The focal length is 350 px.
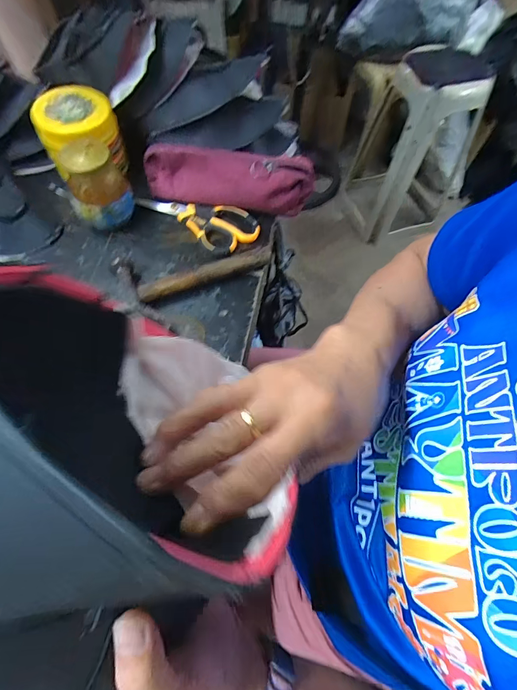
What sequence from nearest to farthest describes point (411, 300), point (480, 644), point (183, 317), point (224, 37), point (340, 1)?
point (480, 644) → point (411, 300) → point (183, 317) → point (340, 1) → point (224, 37)

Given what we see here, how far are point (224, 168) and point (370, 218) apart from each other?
3.331ft

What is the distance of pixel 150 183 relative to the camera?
504mm

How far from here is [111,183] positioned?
16.78 inches

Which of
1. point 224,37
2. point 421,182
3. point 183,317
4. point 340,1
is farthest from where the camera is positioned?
point 224,37

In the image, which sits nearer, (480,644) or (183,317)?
(480,644)

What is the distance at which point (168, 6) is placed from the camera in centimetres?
141.9

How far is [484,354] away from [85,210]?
17.53 inches

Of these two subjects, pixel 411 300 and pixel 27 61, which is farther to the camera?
pixel 27 61

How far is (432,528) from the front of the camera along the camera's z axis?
20.0 centimetres

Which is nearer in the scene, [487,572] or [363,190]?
[487,572]

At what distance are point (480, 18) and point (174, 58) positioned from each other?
4.339 ft

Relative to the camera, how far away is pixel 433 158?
131.4cm

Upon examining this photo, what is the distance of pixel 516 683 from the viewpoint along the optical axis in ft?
0.500

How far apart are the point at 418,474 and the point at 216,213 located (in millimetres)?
403

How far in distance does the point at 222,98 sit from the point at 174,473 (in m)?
0.478

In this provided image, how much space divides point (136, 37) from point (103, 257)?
0.265 metres

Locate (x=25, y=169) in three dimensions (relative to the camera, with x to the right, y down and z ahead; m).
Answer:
(-0.346, -0.261, 0.516)

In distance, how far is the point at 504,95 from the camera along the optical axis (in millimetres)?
1131

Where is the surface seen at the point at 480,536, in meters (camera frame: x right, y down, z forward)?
(0.115, 0.099, 0.179)

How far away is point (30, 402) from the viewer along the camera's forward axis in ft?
0.587

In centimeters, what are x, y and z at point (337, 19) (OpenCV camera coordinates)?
(23.8, -98.3, 105.1)

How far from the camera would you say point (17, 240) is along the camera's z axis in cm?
44.2
